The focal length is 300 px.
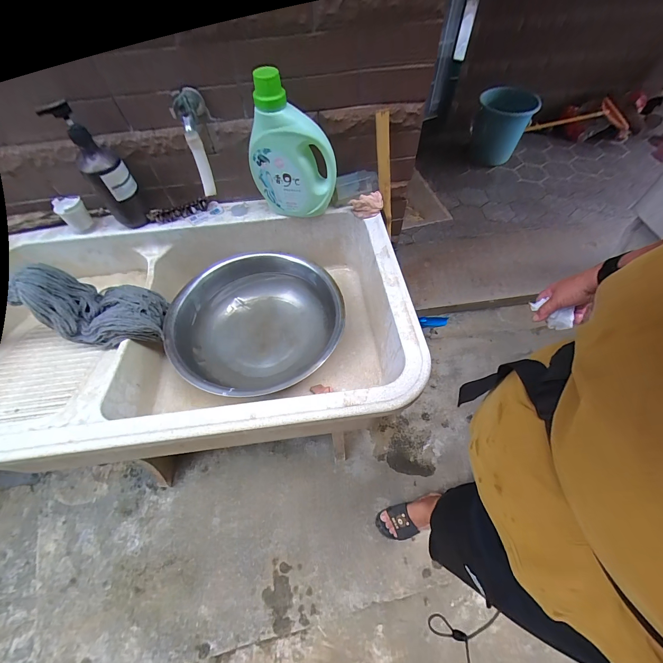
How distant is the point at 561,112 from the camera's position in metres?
1.979

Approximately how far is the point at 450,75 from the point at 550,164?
0.822 metres

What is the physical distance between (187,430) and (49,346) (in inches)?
18.47

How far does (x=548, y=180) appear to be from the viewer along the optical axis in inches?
73.15

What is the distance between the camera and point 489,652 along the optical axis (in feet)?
3.089

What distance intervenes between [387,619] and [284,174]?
4.408ft

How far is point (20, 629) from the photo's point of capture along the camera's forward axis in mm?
986

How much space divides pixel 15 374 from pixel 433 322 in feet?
3.828

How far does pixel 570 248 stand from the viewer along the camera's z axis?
155.8 centimetres

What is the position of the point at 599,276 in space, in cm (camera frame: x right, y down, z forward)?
(41.7, -8.5, 47.4)

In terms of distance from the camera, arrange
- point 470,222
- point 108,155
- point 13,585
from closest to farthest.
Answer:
1. point 108,155
2. point 13,585
3. point 470,222

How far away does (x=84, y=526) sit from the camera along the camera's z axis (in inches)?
40.99

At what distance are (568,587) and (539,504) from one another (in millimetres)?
65

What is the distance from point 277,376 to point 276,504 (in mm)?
603

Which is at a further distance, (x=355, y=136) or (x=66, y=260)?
(x=66, y=260)

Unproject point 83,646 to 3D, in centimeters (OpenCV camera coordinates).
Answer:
(-72.2, 91.9, 88.6)

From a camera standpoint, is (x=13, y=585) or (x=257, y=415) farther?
(x=13, y=585)

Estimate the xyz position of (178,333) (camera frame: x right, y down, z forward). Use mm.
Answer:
(-373, 6, 743)

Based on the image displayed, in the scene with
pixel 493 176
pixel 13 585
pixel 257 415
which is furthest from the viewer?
pixel 493 176

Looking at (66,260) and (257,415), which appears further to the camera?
(66,260)

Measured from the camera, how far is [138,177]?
2.413ft

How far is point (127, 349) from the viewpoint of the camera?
2.067 feet

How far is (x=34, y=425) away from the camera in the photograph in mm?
518
